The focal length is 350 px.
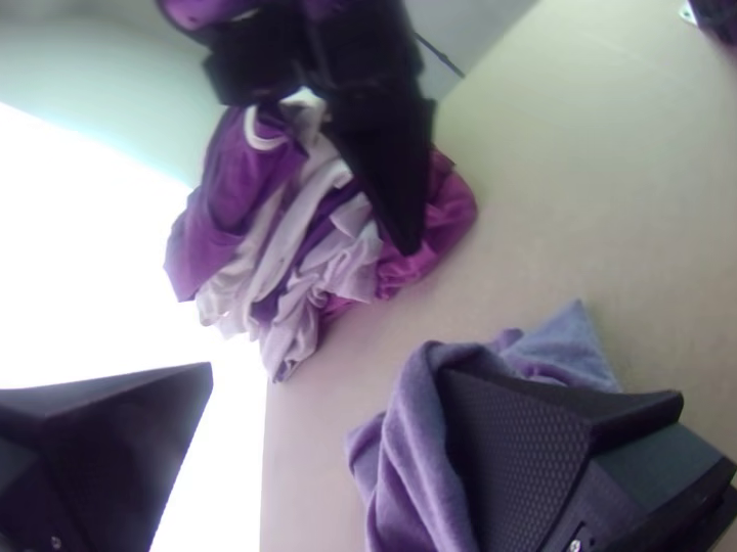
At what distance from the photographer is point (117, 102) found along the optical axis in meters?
0.766

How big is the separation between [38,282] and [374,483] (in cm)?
61.4

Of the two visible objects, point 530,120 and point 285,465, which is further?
point 285,465

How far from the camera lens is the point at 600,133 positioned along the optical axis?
20.6cm

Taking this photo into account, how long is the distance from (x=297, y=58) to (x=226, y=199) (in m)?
0.197

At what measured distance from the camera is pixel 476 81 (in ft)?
1.165

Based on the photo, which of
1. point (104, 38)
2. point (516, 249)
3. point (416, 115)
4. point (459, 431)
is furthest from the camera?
point (104, 38)

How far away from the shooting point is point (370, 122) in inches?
5.68

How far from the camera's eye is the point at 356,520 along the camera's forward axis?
0.240 m

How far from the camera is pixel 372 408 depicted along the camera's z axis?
0.962 ft

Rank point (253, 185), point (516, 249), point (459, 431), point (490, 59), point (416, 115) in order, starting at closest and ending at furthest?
point (459, 431)
point (416, 115)
point (516, 249)
point (253, 185)
point (490, 59)

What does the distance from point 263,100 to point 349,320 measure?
0.866ft

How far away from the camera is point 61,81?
64.5 centimetres

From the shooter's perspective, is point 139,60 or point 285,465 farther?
point 139,60

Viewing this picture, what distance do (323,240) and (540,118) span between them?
0.781 feet

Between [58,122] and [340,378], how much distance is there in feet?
3.094

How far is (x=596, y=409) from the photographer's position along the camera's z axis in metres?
0.049

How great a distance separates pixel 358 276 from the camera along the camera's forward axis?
32.3 cm

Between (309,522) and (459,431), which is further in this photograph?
(309,522)

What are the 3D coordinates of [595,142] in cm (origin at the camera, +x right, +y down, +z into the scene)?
(17.2, -9.7, 20.9)

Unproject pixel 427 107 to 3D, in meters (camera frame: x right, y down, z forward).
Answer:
(0.029, -0.077, 0.149)

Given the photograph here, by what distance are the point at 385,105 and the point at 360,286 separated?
0.207 metres

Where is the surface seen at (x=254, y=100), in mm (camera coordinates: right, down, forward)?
(-51, -83, 145)
